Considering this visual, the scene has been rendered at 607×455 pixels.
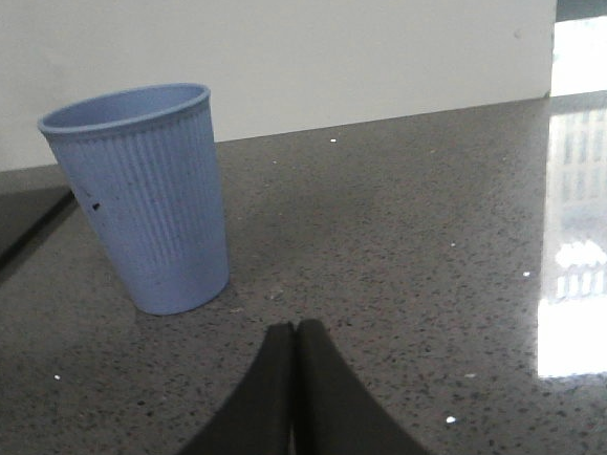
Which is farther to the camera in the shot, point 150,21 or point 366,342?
point 150,21

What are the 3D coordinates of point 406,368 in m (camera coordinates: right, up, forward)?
(0.043, -0.059, 0.216)

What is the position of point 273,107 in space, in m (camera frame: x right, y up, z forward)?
(-0.033, 0.129, 0.549)

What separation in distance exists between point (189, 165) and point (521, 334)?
0.168m

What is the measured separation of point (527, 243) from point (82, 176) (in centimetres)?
23.4

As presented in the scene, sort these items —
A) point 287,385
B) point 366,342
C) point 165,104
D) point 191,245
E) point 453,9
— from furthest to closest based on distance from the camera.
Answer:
point 453,9
point 165,104
point 191,245
point 366,342
point 287,385

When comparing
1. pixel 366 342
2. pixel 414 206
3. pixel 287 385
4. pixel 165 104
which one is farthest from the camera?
pixel 414 206

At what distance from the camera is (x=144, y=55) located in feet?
1.724

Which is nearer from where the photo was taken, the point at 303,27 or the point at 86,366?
the point at 86,366

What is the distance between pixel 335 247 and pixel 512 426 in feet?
0.507

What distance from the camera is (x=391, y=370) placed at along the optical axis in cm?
21.6

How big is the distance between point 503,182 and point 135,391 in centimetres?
27.6

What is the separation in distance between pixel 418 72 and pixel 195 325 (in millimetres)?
375

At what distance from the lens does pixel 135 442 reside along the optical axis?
203 millimetres

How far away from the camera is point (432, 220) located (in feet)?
1.085

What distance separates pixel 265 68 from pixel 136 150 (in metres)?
0.333

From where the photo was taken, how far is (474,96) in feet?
1.745

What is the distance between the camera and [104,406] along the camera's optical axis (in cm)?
22.4

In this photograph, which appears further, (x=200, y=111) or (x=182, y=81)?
(x=182, y=81)

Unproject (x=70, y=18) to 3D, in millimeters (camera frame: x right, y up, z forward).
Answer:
(-231, 207, 510)

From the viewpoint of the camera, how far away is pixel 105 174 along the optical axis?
23.1cm

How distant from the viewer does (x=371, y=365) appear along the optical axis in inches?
8.69

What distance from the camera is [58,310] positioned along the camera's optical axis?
0.300m
